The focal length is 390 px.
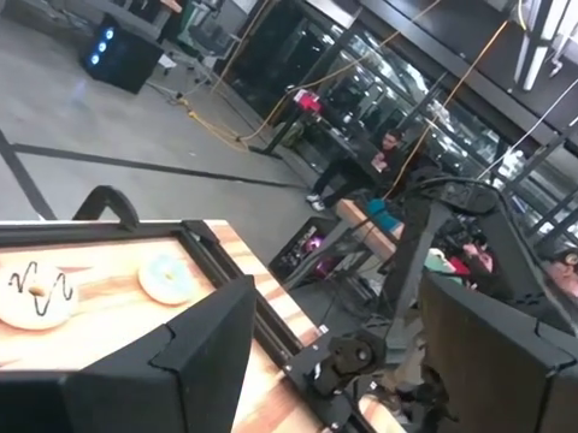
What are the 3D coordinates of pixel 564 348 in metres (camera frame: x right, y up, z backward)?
(0.046, -0.022, -0.062)

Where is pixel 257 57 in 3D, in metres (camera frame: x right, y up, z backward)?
(-0.396, 2.005, -4.934)

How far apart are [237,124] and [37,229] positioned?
4771 mm

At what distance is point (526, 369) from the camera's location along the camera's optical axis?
0.201 ft

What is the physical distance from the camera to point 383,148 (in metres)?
4.21

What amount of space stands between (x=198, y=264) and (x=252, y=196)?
314.9 cm

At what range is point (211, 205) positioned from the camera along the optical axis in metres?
3.12

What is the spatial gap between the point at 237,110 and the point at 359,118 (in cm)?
171.4

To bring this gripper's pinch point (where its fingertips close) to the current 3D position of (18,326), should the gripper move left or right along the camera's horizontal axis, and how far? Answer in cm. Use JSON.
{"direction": "left", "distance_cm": 28.9}

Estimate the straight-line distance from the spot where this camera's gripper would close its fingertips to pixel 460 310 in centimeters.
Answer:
3.5

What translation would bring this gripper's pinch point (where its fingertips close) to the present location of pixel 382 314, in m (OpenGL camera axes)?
(0.127, -0.129, -0.475)

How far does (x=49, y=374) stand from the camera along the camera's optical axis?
3.6cm

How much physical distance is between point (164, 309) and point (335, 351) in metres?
0.27

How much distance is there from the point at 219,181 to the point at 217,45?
2.20 meters

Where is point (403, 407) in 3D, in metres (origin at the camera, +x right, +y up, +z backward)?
(0.150, -0.249, -0.497)

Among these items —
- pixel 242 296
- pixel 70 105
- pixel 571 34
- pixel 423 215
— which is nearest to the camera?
pixel 242 296

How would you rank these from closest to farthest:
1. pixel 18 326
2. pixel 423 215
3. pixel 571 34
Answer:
1. pixel 18 326
2. pixel 423 215
3. pixel 571 34

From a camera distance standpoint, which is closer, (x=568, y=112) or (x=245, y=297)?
(x=245, y=297)

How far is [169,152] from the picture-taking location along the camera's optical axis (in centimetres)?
337.8

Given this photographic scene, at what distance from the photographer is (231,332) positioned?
0.266 ft

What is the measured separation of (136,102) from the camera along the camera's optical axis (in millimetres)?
3750

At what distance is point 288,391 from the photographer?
61.2 centimetres

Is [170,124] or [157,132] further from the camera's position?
[170,124]

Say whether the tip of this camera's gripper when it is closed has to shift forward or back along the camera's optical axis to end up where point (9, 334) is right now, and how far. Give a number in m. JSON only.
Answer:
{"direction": "forward", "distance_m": 0.292}

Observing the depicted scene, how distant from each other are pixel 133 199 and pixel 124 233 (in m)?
1.99

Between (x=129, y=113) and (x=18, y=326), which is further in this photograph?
(x=129, y=113)

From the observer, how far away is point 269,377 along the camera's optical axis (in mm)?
607
